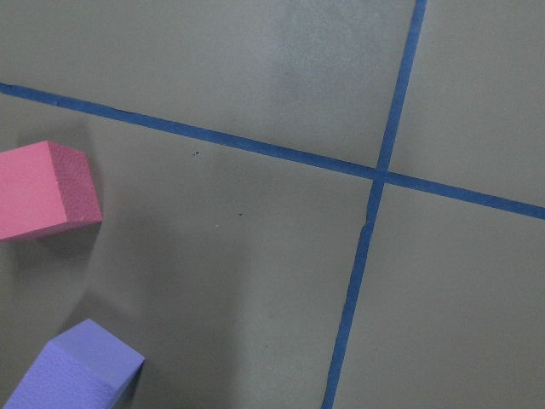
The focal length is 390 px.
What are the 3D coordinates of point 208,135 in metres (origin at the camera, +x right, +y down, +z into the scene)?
(-0.056, -0.057, 0.335)

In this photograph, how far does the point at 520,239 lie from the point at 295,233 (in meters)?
0.19

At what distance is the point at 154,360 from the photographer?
0.33 m

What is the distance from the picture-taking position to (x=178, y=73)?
33.7 cm

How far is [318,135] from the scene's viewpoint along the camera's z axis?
335mm

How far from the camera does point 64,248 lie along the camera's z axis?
335mm

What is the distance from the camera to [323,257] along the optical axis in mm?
333

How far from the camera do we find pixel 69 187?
0.29 metres

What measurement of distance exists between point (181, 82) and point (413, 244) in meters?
0.24

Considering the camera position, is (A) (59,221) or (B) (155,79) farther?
(B) (155,79)

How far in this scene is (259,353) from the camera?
332 millimetres

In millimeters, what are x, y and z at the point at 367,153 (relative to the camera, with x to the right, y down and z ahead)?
(80, -42, 334)

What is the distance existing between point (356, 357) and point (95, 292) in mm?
227

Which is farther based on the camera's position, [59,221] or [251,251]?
[251,251]

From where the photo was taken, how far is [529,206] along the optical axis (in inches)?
13.10

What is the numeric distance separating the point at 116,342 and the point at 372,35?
0.34m

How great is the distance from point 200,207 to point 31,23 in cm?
21.7

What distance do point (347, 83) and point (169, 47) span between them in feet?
0.51

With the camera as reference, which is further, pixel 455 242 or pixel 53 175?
pixel 455 242

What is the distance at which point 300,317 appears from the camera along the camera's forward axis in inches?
13.07

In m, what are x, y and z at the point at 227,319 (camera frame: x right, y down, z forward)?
(-0.039, 0.098, 0.332)
